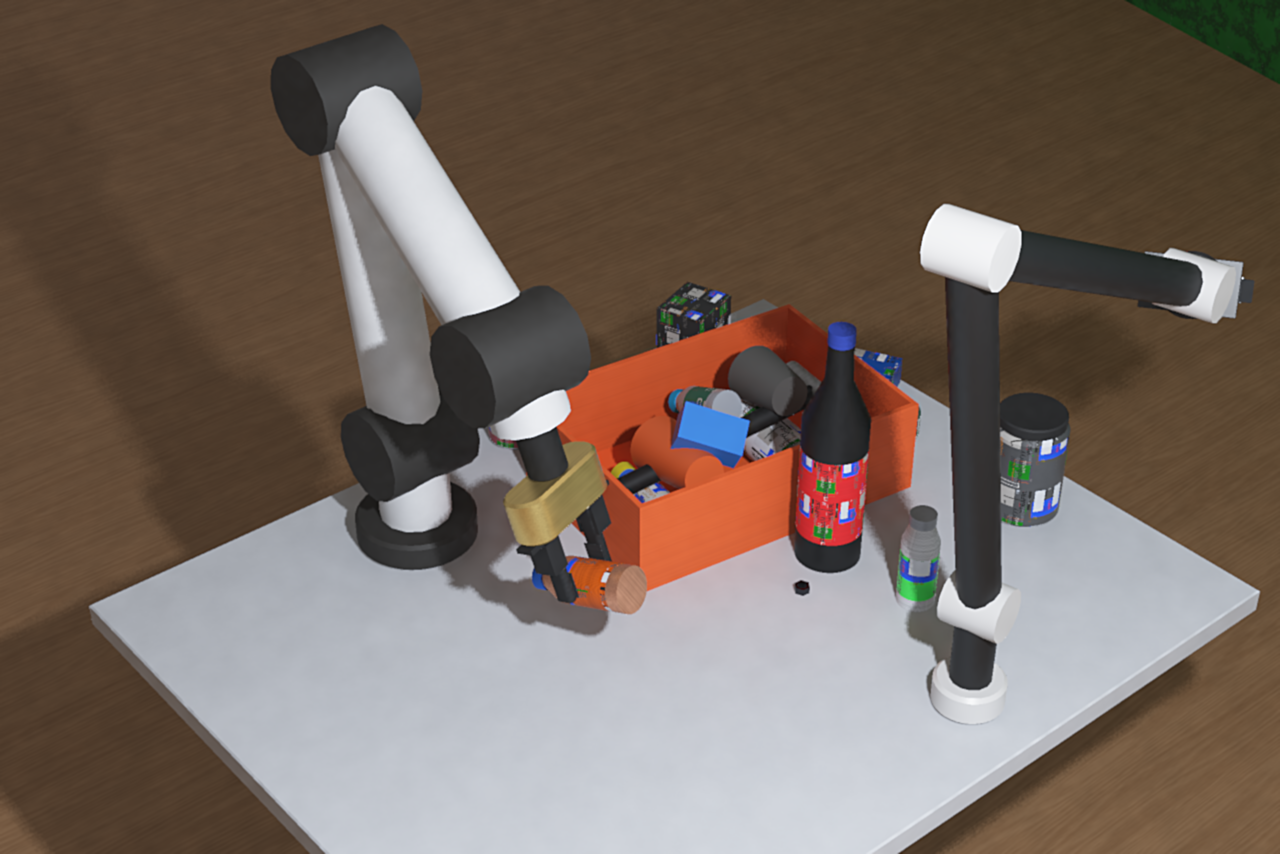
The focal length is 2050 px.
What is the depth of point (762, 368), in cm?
240.7
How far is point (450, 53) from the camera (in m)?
4.96
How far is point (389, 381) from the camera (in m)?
2.21
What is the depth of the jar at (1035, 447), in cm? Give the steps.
Real size ≈ 15.3 cm
Opposite edges: (1035, 393), (1035, 525)
Apparent size = 525 - 393 = 132 px
Depth = focal length * real size / apparent size = 2050 * 15.3 / 132 = 237.6 cm
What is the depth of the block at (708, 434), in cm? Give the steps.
Real size ≈ 7.9 cm
Opposite edges: (676, 424), (743, 445)
Apparent size = sqrt((743 - 676)^2 + (445 - 424)^2) = 70 px
Depth = focal length * real size / apparent size = 2050 * 7.9 / 70 = 231.4 cm
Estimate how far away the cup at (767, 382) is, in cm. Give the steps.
Real size ≈ 6.1 cm
Opposite edges: (750, 402), (785, 364)
Apparent size = sqrt((785 - 750)^2 + (402 - 364)^2) = 52 px
Depth = focal length * real size / apparent size = 2050 * 6.1 / 52 = 240.5 cm
